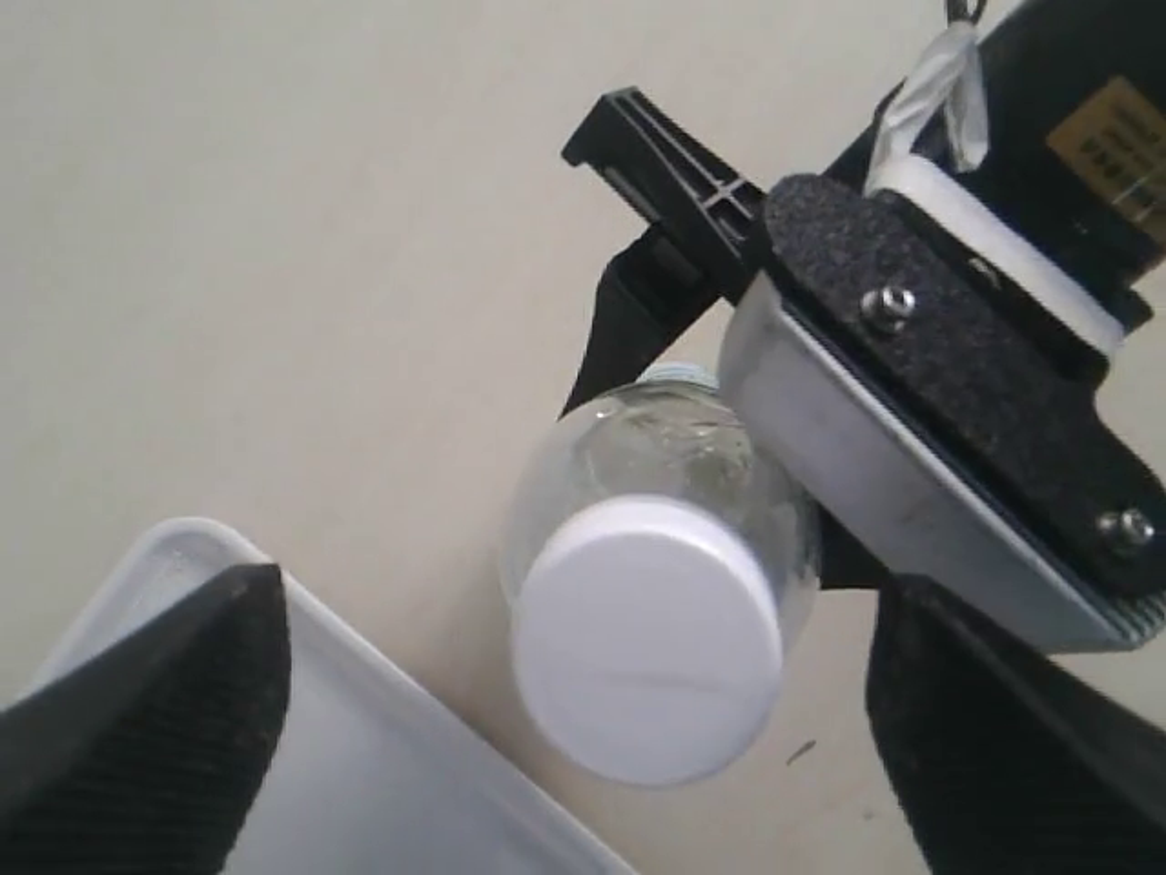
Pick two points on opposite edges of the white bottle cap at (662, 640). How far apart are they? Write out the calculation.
Real span: about 3.8 cm
Opposite edges: (512, 640), (780, 640)
Apparent span = 780 - 512 = 268 px
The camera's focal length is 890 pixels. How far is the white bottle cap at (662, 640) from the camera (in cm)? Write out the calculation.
Depth = focal length * real span / apparent span = 890 * 3.8 / 268 = 12.6 cm
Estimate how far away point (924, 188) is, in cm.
14.6
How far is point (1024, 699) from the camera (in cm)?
8.6
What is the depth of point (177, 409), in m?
0.386
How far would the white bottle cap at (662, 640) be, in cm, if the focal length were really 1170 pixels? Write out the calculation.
Depth = focal length * real span / apparent span = 1170 * 3.8 / 268 = 16.6 cm
